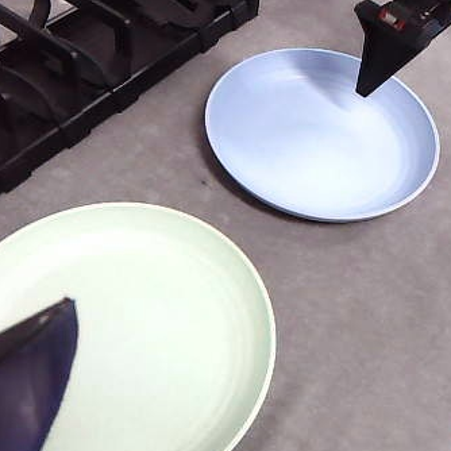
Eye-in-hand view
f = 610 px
need to line the fingers up with the plate located at (172, 372), which way, left or right?
left
How far in front of the end effector tip, along its axis, is the plate located at (172, 372), in inches? No need to be exact. Leave out the unit.
8
Given the wrist camera frame, should the end effector be moved up or down to point directly at the plate located at (172, 372)?
down
